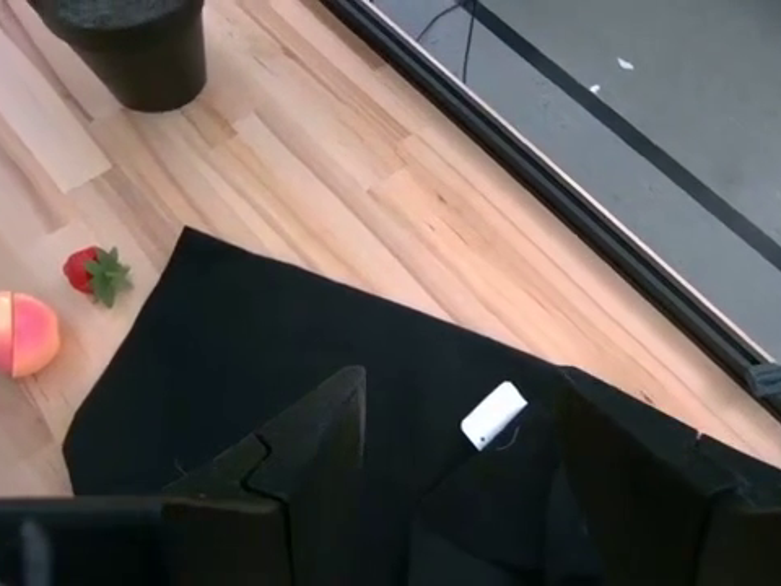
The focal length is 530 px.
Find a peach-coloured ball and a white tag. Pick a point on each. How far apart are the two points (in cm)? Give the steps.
Peach-coloured ball: at (10, 332), depth ≈ 31.6 cm
White tag: at (490, 417), depth ≈ 36.4 cm
Offset in the image plane ≈ 30.2 cm
Depth offset = 36.4 − 31.6 = 4.8 cm
Straight-line distance = √(offset in the image plane² + depth offset²) = √(30.2² + 4.8²) = 30.6 cm
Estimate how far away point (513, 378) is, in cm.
38.1
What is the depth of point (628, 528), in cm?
7.8
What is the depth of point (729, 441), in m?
0.384
